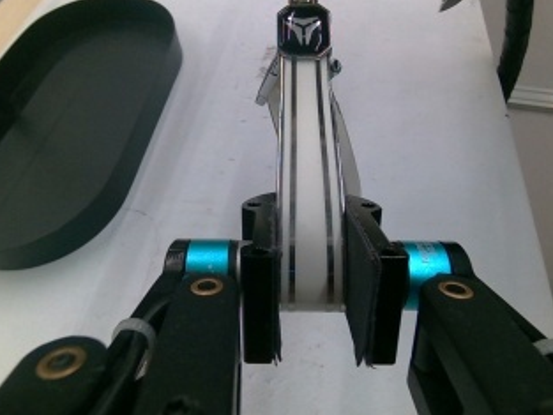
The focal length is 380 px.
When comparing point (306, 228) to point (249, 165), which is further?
point (249, 165)

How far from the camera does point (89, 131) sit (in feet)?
1.100

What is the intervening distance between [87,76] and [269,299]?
0.382 m

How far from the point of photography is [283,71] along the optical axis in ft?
0.325

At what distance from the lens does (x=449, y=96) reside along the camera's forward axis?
339 mm

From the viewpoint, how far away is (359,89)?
0.348 meters

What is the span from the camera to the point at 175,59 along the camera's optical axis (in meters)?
0.362

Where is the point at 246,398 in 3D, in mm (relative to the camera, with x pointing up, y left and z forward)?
(-111, 17, 221)

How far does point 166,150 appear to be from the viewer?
0.320 meters

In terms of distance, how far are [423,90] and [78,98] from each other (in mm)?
318

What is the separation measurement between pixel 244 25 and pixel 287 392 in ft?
1.165

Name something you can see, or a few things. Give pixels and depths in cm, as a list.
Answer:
- key fob [306, 186]: 8.4 cm

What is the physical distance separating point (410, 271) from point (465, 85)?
1.083ft

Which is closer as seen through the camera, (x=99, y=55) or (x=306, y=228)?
(x=306, y=228)

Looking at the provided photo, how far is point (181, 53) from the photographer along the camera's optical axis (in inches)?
14.88

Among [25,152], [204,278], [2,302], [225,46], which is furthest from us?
[225,46]

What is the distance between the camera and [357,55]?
37.4 centimetres

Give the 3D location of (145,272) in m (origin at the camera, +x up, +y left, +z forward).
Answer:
(-0.045, 0.091, 0.264)
